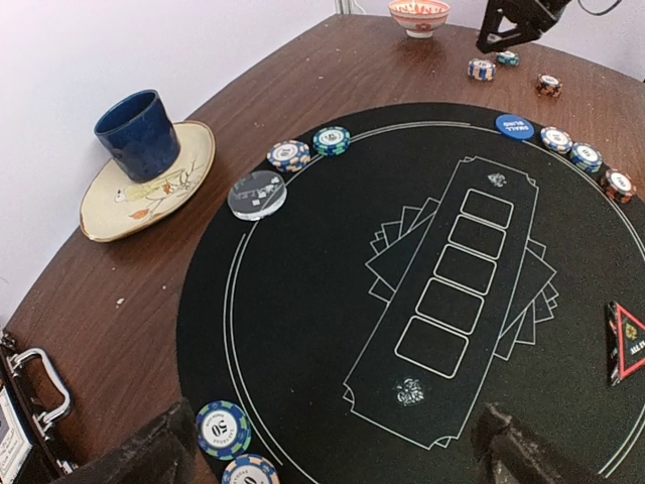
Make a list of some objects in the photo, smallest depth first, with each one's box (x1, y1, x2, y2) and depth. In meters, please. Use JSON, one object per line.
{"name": "poker chip", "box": [197, 400, 252, 461], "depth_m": 0.202}
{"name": "black poker mat", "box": [177, 104, 645, 484], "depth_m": 0.260}
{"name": "poker chip", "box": [600, 168, 636, 204], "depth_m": 0.262}
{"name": "poker chip", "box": [570, 142, 603, 173], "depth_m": 0.293}
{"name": "poker chip", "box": [540, 127, 573, 154], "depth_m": 0.314}
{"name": "blue ceramic cup", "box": [94, 90, 180, 183], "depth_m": 0.316}
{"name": "poker chip", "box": [227, 170, 287, 221], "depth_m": 0.329}
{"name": "poker chip", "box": [496, 115, 534, 140], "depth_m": 0.341}
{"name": "poker chip", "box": [267, 140, 310, 172], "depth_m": 0.345}
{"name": "poker chip", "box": [313, 126, 351, 156], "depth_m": 0.353}
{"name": "beige ceramic plate", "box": [80, 121, 216, 242], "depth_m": 0.360}
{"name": "poker chip", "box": [536, 75, 562, 98], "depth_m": 0.378}
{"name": "poker chip", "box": [468, 58, 496, 81], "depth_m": 0.413}

